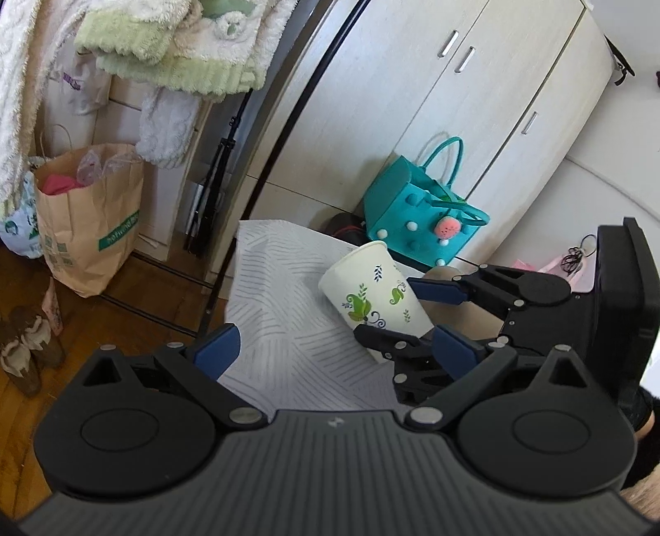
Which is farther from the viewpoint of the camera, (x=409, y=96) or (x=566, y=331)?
(x=409, y=96)

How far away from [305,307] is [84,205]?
0.604 m

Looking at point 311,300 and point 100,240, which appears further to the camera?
point 100,240

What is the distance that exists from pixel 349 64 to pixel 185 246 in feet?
3.057

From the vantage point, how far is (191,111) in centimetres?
64.8

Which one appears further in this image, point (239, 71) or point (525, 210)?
point (525, 210)

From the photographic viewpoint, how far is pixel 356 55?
653mm

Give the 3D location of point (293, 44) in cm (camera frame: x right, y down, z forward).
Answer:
(-12.5, -65.3, 78.4)

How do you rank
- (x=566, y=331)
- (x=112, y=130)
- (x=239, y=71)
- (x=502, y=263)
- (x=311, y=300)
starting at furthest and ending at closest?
(x=502, y=263)
(x=112, y=130)
(x=239, y=71)
(x=311, y=300)
(x=566, y=331)

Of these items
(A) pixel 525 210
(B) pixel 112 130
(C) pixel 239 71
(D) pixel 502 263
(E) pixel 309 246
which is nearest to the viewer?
(E) pixel 309 246

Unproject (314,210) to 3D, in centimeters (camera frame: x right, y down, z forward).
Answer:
(-5.7, -13.7, 91.8)

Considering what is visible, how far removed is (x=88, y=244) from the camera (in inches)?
21.95

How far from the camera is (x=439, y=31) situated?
0.627m

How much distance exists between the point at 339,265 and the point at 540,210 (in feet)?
4.006

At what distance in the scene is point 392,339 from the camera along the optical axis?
7.45 inches

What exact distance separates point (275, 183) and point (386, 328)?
701 mm

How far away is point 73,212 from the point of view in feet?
1.597

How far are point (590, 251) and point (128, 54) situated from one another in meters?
1.291

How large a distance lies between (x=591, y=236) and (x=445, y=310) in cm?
101.4

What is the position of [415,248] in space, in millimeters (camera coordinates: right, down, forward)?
(223, -19, 827)

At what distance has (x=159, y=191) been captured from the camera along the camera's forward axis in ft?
2.899

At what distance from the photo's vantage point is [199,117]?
0.765m

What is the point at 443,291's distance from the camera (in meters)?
0.232
